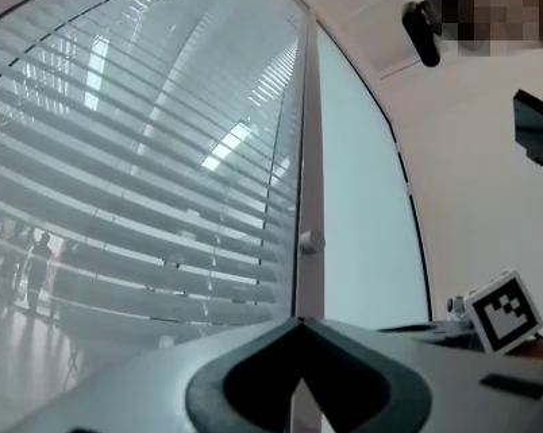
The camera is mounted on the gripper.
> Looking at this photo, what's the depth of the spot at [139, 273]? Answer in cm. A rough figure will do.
16
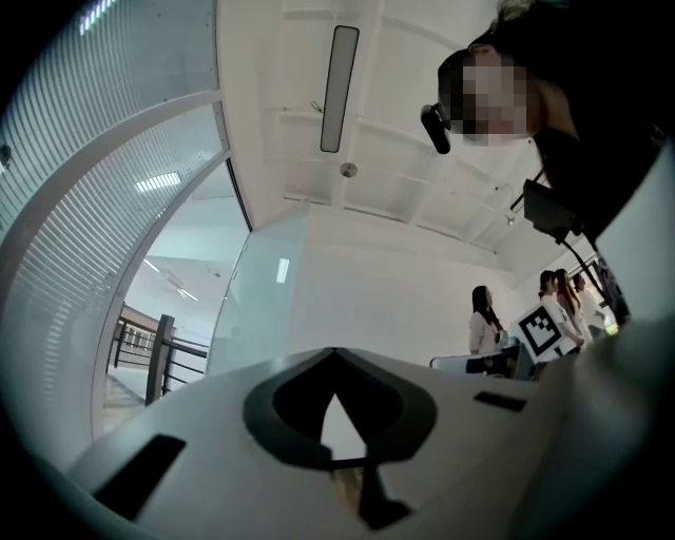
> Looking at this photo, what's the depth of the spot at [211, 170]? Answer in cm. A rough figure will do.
81
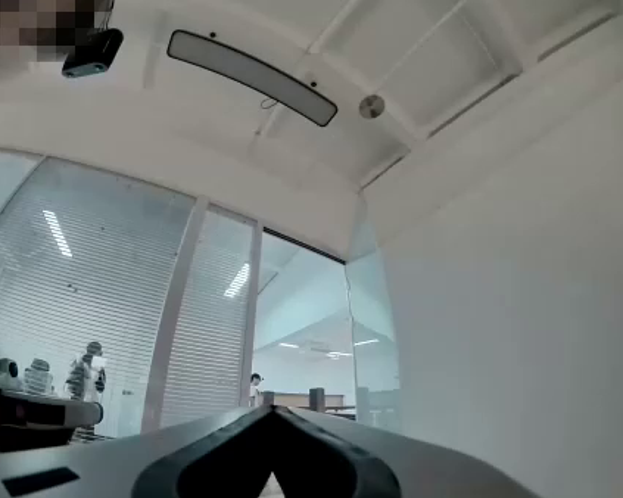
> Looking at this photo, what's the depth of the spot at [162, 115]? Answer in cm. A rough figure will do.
152
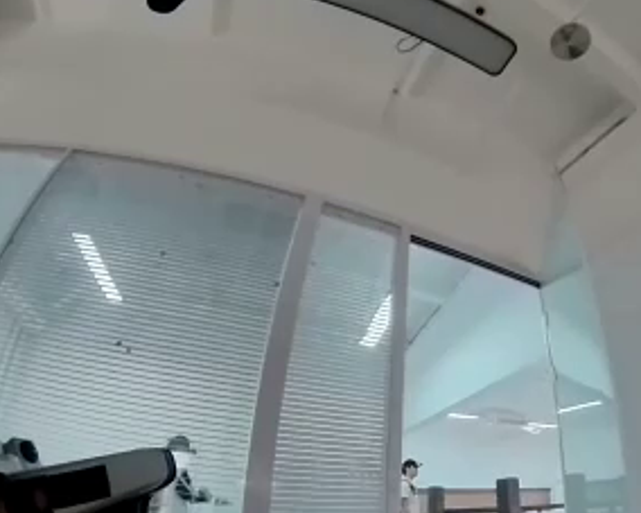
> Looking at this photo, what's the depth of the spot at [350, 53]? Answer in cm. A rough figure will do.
210
